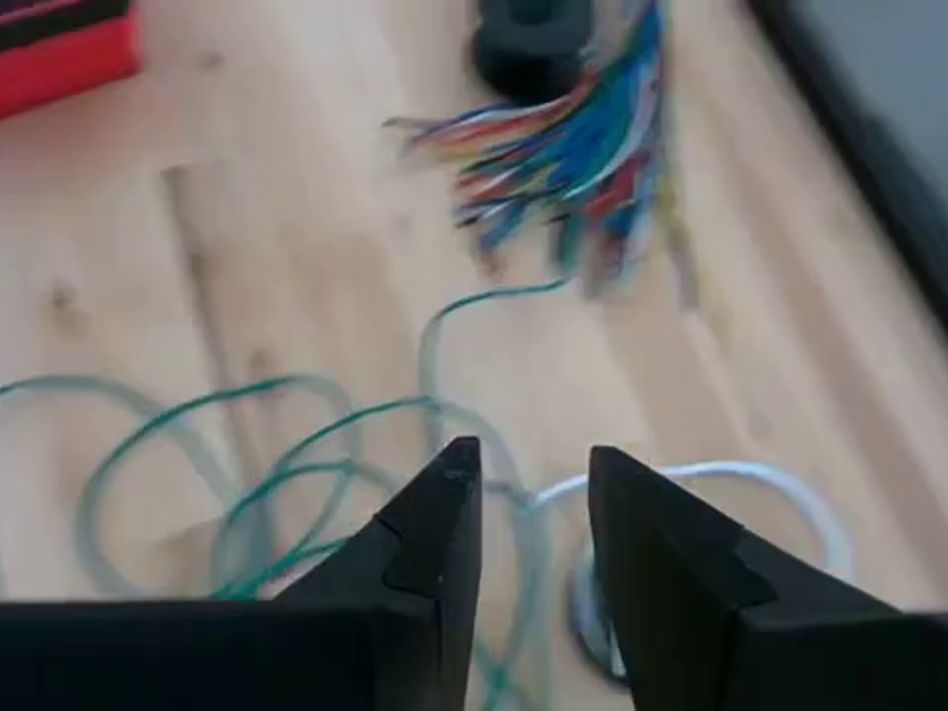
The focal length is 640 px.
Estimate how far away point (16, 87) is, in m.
0.281
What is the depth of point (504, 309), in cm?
30.4
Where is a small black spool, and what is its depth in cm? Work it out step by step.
Position in the image: (530, 38)
Opposite edges: (473, 52), (579, 52)
Span in the image = 579 − 473 = 106 px
True span ≈ 5.7 cm
Depth = focal length × true span / span in the image = 640 × 5.7 / 106 = 34.4 cm
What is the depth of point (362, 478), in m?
0.267
